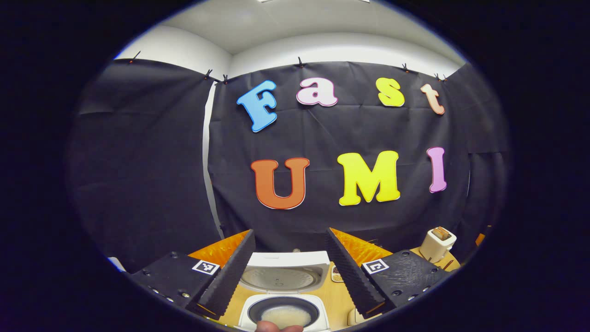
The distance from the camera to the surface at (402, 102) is 0.610 m.
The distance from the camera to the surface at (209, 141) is 0.804 m.
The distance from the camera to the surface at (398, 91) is 0.612 m.
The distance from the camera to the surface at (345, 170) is 0.689 m.
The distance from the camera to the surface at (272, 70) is 0.750 m.
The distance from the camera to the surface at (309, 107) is 0.725 m.
